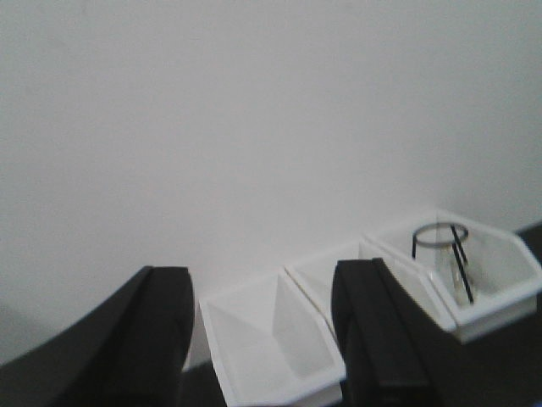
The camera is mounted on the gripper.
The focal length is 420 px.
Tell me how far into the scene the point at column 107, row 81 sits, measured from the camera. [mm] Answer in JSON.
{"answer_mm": 611}
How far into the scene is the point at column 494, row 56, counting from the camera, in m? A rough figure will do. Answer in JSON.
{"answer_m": 0.77}
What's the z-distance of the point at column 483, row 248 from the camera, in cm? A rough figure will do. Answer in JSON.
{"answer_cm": 67}
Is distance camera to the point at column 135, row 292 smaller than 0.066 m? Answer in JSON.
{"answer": false}
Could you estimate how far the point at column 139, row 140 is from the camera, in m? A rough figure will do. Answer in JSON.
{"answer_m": 0.63}
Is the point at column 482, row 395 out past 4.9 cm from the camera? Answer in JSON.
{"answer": true}
